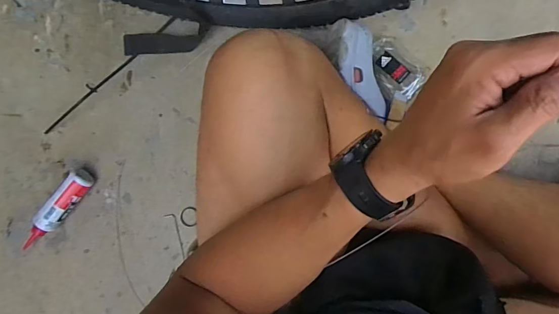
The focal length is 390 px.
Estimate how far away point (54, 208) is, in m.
0.669
